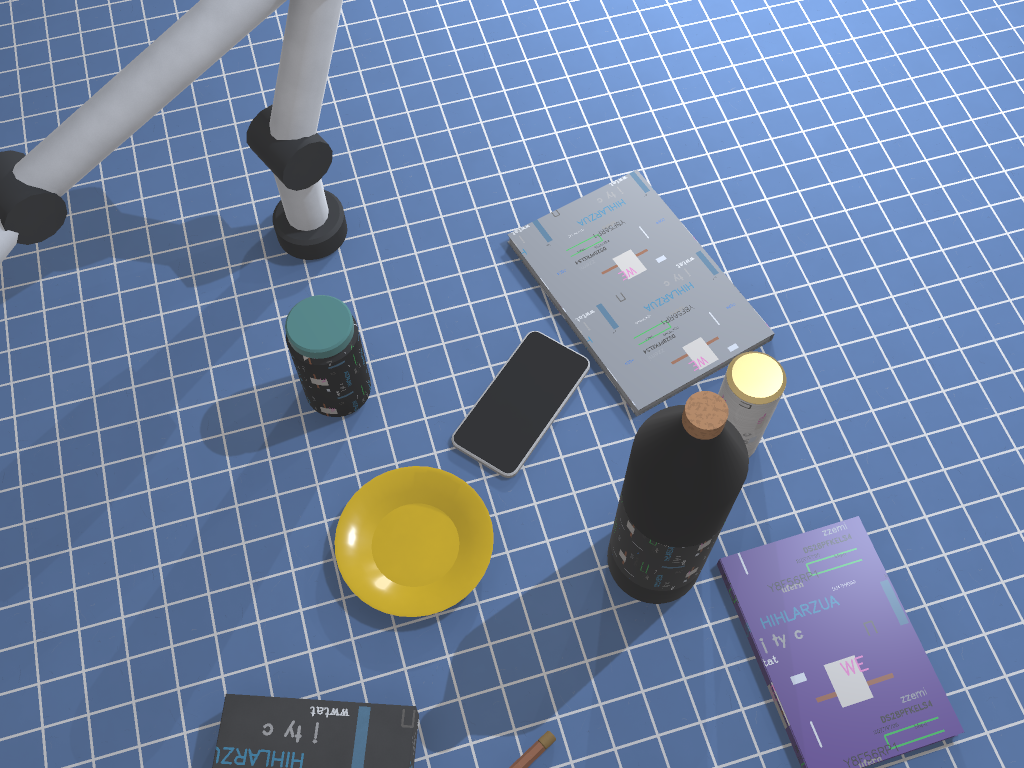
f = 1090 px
### If you measured from the camera, would the surface at 571,283 or the surface at 334,316 be closer?
(A) the surface at 571,283 (B) the surface at 334,316
B

### Need depth of the phone located at 520,404 from the camera.
(A) 4526mm (B) 2222mm (C) 1090mm
C

### Camera-to-book located at 837,648 range?
(A) 1756mm (B) 969mm
B

